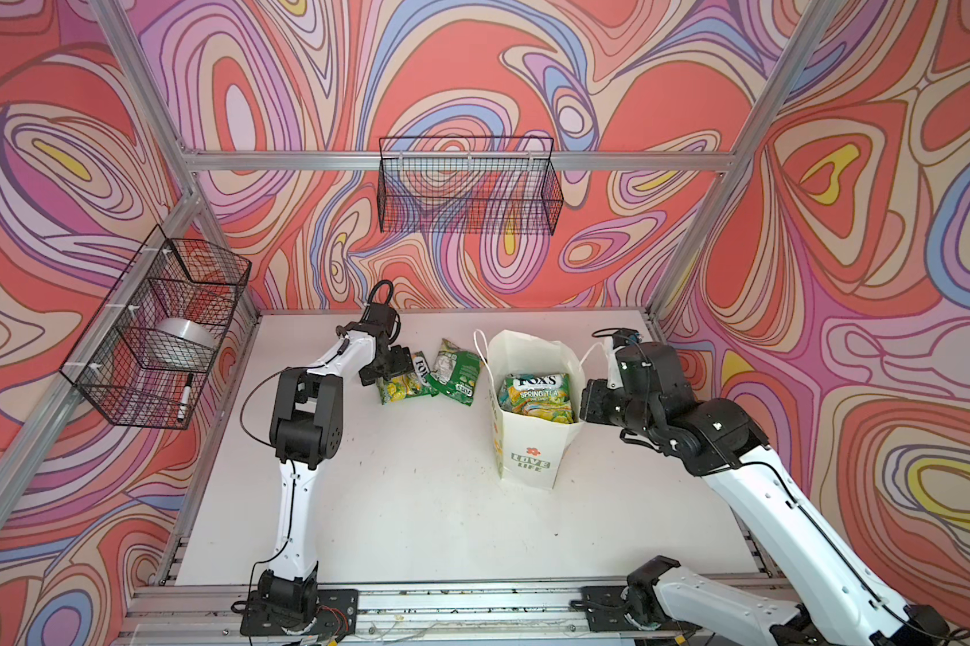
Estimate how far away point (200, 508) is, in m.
0.873
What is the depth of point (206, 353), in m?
0.734
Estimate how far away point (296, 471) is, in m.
0.619
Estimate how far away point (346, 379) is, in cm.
70.6
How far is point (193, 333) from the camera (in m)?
0.743
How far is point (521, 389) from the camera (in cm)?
81.3
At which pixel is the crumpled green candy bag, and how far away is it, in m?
(455, 374), 1.045 m
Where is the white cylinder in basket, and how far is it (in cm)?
(176, 336), 69.9 cm
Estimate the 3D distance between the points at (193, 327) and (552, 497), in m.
0.779
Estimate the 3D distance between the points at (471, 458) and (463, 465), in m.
0.025
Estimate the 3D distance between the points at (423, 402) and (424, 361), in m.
0.117
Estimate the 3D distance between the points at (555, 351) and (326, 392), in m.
0.452
